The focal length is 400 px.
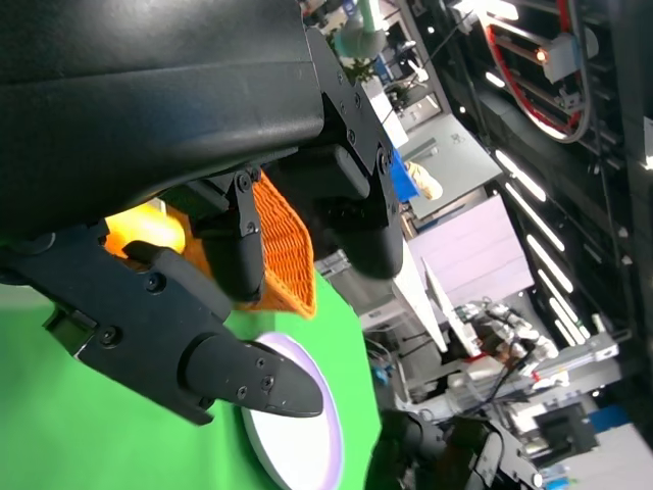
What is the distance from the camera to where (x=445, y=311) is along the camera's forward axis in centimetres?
276.0

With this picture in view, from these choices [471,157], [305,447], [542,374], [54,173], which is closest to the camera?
[54,173]

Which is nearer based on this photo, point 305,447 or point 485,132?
point 305,447

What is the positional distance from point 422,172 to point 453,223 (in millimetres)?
3229

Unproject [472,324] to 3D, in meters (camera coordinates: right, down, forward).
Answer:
(1.043, 0.584, 3.004)

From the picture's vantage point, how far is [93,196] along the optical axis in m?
0.066

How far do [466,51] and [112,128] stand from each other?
253.55 inches

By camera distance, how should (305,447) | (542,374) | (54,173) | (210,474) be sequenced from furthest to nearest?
(542,374)
(305,447)
(210,474)
(54,173)

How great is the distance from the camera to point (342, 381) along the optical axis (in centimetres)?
69.1

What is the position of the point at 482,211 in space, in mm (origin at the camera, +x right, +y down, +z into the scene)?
(1616, -373, 4370)

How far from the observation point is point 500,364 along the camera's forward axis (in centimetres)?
274.1

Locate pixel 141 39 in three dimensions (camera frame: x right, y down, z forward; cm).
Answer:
(-3.2, -3.4, 6.6)

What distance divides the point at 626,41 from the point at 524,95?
5.906ft

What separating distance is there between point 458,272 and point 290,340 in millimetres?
4308

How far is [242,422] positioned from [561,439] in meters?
3.407

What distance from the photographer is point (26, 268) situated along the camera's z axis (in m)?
0.077

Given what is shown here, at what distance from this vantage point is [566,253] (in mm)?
5153

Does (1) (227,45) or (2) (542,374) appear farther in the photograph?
(2) (542,374)

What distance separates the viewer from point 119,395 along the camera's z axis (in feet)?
1.012

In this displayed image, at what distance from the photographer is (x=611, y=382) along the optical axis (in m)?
4.779

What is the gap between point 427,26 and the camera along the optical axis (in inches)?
212.15

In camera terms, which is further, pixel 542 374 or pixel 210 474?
pixel 542 374

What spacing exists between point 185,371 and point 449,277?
4.699 metres
